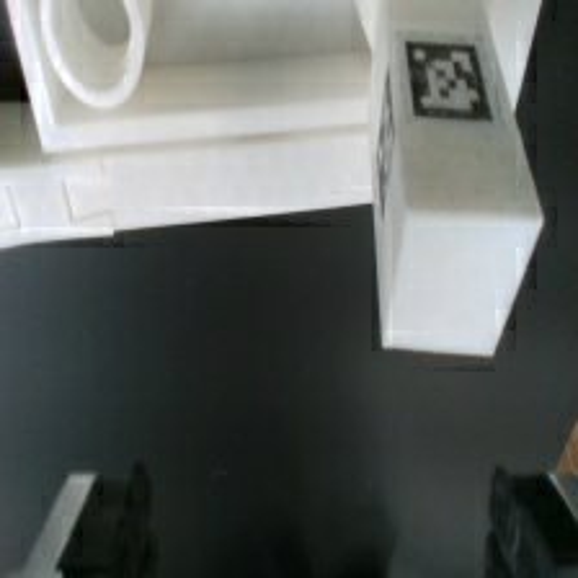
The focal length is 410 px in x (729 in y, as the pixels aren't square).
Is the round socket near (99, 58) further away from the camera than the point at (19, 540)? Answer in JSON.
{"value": false}
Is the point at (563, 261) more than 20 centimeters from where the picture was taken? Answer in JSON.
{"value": true}
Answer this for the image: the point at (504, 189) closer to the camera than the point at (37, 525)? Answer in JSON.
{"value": true}
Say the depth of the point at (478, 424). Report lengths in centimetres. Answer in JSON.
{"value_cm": 30.4}
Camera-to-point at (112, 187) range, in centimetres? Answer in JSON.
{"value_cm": 16.1}
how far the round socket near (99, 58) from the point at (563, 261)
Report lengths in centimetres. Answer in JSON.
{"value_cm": 26.2}
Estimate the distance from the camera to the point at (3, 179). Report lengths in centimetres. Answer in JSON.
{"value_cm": 15.4}
